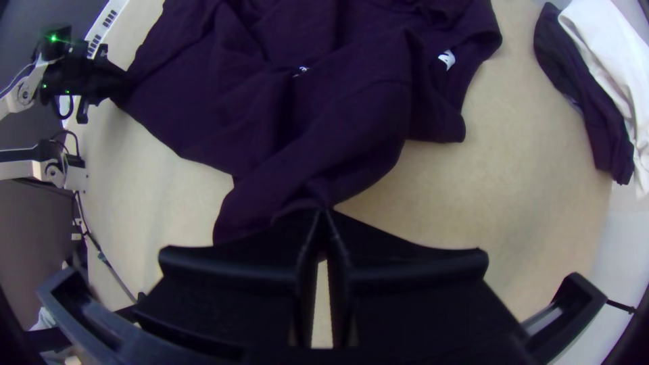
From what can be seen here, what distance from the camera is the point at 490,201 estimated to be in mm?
187

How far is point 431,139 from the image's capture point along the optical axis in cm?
20.2

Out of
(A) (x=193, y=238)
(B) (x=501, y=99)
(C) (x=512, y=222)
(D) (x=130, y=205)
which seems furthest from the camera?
(D) (x=130, y=205)

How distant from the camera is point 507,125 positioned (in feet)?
0.64

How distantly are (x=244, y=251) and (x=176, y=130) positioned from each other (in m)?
0.27

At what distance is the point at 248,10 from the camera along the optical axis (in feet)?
0.80

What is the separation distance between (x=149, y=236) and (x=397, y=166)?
332mm

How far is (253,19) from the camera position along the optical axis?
241 millimetres

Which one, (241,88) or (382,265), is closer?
(382,265)

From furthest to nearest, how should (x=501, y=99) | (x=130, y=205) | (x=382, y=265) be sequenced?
(x=130, y=205), (x=501, y=99), (x=382, y=265)

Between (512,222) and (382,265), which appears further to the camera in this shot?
(512,222)

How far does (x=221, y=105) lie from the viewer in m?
0.21

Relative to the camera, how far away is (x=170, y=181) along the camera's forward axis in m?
0.25

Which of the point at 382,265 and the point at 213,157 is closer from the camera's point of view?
the point at 382,265

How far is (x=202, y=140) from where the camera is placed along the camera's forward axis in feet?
0.70

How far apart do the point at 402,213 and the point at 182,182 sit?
0.821ft

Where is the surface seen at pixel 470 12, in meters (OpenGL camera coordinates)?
(0.177, 0.174, -0.203)

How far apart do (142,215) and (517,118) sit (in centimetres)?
50.1

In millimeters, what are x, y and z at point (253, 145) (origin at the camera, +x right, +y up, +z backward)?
(-64, 8, -200)

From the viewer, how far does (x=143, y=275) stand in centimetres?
23.6

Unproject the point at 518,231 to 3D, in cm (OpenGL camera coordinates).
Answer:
(20.7, -8.2, -17.4)

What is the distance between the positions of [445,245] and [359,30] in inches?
9.42

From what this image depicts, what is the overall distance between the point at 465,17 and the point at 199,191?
37.6 cm
